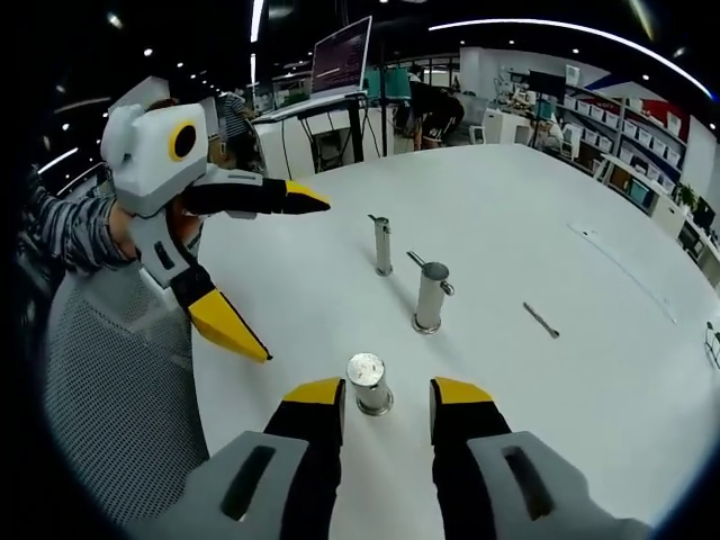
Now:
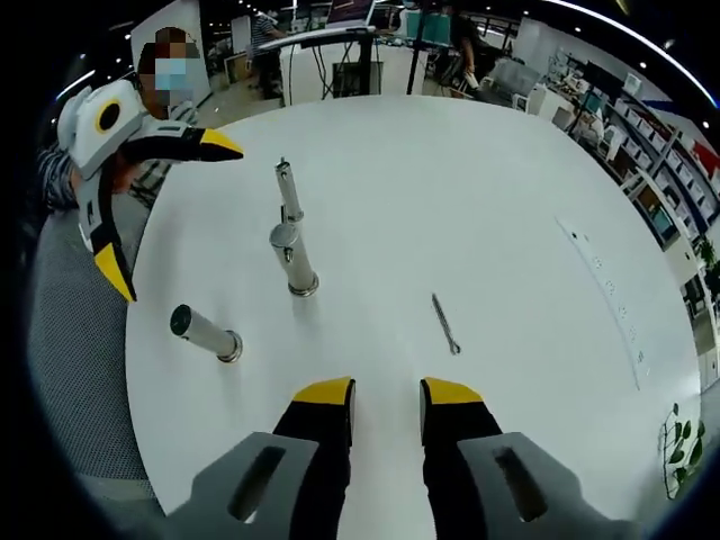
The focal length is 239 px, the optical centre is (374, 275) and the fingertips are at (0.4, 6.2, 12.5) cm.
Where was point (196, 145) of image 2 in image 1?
[280, 195]
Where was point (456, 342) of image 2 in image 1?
[553, 330]
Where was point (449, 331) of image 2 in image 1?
[545, 324]
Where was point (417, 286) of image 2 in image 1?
[510, 299]
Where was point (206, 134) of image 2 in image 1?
[288, 185]
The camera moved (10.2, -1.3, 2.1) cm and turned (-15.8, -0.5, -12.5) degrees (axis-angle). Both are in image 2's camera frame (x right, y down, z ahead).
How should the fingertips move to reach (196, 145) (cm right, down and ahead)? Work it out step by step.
Match in image 1: (280, 195)
Lens distortion: too large to triangulate
Depth by eye ≈ 14.4 cm
Right of the camera ≈ -15.9 cm
Down from the camera ≈ -11.7 cm
Offset = (right, down, depth) − fingertips = (-15.9, -11.7, 14.4) − (0.4, 6.2, 12.5) = (-16.3, -17.9, 1.9) cm
Between the fingers? no
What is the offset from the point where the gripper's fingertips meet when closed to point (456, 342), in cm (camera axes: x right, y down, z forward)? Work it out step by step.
Match in image 1: (553, 330)
Lens distortion: too large to triangulate
Depth by eye ≈ 17.4 cm
Right of the camera ≈ 6.4 cm
Down from the camera ≈ 5.2 cm
Offset = (right, down, depth) − fingertips = (6.4, 5.2, 17.4) − (0.4, 6.2, 12.5) = (6.0, -1.0, 4.9) cm
Between the fingers? no
